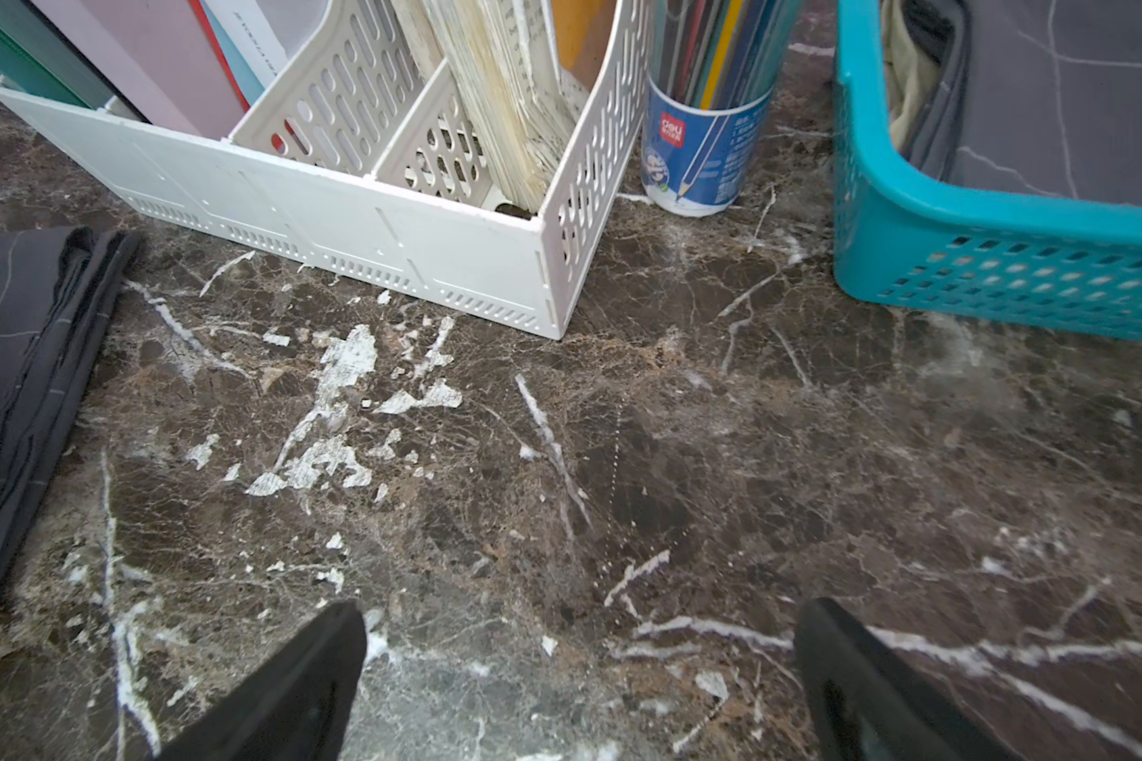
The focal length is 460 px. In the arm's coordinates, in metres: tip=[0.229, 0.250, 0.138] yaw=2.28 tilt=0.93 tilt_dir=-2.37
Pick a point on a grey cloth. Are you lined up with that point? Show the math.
Grey cloth: pixel (1090, 88)
Going straight down, the gripper lands at: (602, 621)
Error right in the image ≈ 0.249 m
Error up in the image ≈ 0.221 m
Image right, in the arm's axes = (cos(yaw), sin(yaw)) = (cos(2.28), sin(2.28)) = (-0.651, 0.759)
Image up, in the arm's axes = (-sin(yaw), cos(yaw)) = (-0.759, -0.651)
Move = error right × image right + error up × image up = 0.249 × (-0.651, 0.759) + 0.221 × (-0.759, -0.651) = (-0.330, 0.045) m
Goal = tip + move = (0.229, 0.250) + (-0.330, 0.045) = (-0.101, 0.295) m
Distance to move = √((-0.330)² + 0.045²) = 0.333 m
Lined up (within 0.02 m)? 0.333 ≥ 0.02, so no
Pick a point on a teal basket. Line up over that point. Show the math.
Teal basket: pixel (1095, 268)
Going straight down, the gripper lands at: (602, 621)
Error right in the image ≈ 0.208 m
Error up in the image ≈ 0.123 m
Image right, in the arm's axes = (cos(yaw), sin(yaw)) = (cos(2.28), sin(2.28)) = (-0.651, 0.759)
Image up, in the arm's axes = (-sin(yaw), cos(yaw)) = (-0.759, -0.651)
Move = error right × image right + error up × image up = 0.208 × (-0.651, 0.759) + 0.123 × (-0.759, -0.651) = (-0.229, 0.078) m
Goal = tip + move = (0.229, 0.250) + (-0.229, 0.078) = (0.000, 0.328) m
Distance to move = √((-0.229)² + 0.078²) = 0.242 m
Lined up before moving (within 0.02 m)? 0.242 ≥ 0.02, so no
